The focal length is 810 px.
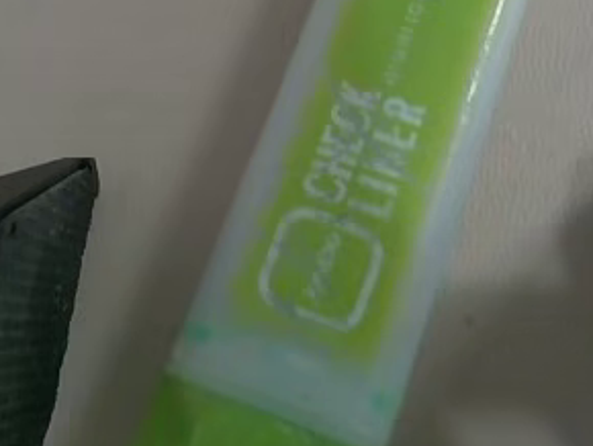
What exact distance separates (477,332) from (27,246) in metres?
0.054

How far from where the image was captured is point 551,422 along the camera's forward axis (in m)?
0.098

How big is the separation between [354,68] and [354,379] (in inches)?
1.36

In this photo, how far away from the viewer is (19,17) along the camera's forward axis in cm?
11.0

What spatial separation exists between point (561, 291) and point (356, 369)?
0.032 metres

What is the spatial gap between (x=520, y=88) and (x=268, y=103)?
0.034 metres

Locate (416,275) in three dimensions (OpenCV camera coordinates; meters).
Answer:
(0.013, 0.005, 0.087)

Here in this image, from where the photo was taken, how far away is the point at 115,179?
0.105 metres

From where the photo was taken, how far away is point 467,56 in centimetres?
9.3

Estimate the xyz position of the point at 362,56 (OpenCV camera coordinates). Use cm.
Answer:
(0.8, -1.9, 9.2)

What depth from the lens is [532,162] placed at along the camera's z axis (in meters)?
0.105

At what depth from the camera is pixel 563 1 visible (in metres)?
0.110

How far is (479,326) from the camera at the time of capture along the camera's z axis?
0.101 metres

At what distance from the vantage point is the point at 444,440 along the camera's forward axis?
0.098 metres

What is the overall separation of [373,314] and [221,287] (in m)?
0.016

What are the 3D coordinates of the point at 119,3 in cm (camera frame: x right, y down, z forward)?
(-2.5, -3.1, 11.0)

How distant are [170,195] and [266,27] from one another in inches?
1.06

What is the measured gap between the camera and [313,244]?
3.45 inches
